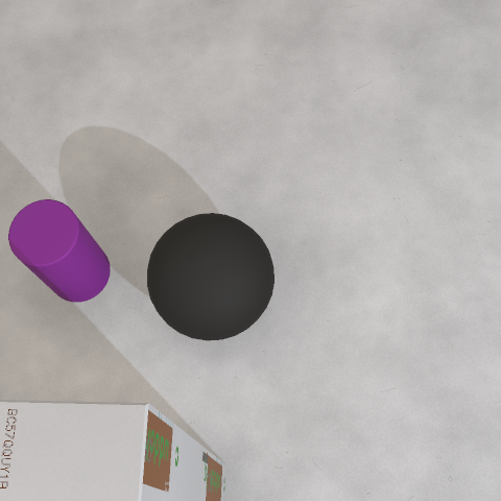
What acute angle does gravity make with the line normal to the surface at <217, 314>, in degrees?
54
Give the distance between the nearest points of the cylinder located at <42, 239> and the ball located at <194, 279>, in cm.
3.1
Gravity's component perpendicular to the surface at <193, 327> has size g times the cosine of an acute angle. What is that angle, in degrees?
70
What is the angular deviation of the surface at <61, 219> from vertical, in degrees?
90
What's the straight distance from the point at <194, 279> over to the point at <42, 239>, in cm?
8.0
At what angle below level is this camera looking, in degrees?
70
